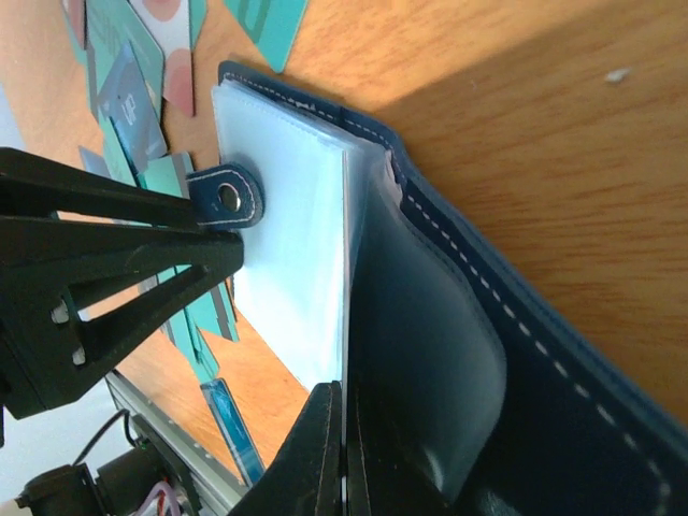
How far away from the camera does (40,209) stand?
0.451 feet

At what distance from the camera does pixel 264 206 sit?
0.453ft

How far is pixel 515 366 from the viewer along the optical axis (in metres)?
0.09

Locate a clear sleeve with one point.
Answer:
(291, 259)

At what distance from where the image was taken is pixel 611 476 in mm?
79

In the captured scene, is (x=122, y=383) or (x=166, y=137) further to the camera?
(x=122, y=383)

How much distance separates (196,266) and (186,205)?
0.078ft

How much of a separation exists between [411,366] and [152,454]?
481mm

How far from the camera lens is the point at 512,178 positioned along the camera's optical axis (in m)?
0.08

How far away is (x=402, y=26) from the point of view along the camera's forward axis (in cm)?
8.9

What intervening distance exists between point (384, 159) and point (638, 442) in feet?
0.25

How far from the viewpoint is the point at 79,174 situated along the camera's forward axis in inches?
5.65

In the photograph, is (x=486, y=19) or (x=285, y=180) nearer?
(x=486, y=19)

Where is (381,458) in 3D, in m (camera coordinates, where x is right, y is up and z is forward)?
(0.006, -0.030, 0.061)

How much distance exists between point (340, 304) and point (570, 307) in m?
0.06

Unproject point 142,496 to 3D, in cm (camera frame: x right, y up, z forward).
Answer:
(-21.8, -26.5, 46.0)

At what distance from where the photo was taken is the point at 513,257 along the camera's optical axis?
0.09 m

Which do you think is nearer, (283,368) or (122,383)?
(283,368)
